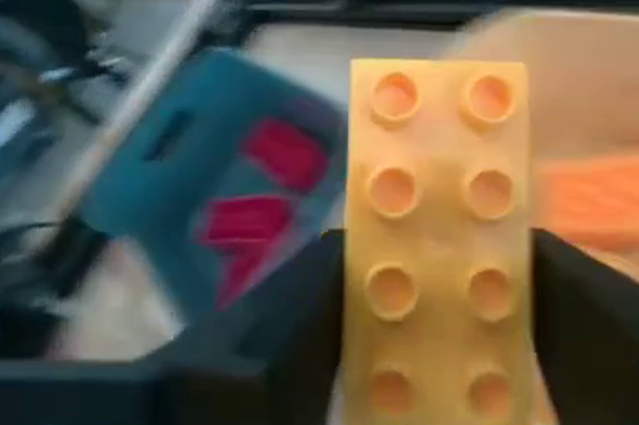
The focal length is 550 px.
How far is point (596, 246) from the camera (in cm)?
22.9
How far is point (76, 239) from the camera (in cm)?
48.4
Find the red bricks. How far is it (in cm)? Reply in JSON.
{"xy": [246, 219], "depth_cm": 34.8}
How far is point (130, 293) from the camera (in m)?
0.42
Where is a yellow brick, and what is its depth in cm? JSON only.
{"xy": [436, 251], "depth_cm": 9.3}
